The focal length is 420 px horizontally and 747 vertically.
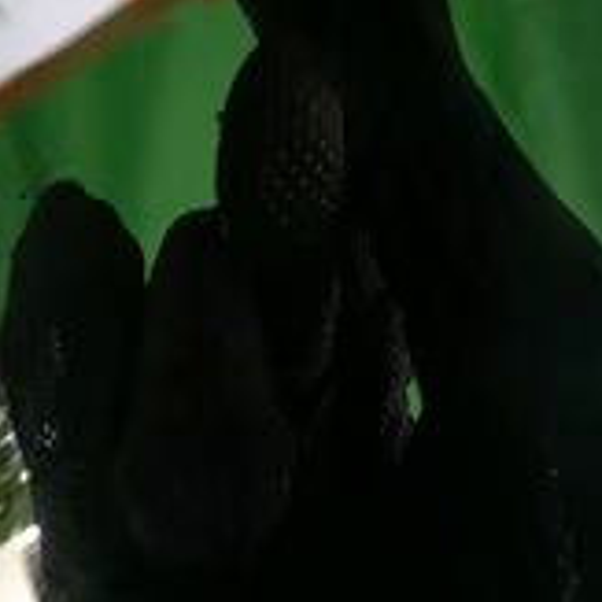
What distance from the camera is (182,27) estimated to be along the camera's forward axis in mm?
429

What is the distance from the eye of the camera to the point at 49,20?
11.92 inches

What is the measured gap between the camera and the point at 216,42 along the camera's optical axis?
440 millimetres

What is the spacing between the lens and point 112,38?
380 millimetres

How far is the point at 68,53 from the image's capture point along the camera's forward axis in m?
0.356

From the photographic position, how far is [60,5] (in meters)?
0.297

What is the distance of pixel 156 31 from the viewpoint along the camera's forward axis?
413 millimetres

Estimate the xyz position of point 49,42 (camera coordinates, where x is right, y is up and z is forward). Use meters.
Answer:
(-0.213, 0.123, 0.328)

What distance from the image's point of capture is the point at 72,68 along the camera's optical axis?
38.4cm

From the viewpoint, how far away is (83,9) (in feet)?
1.033
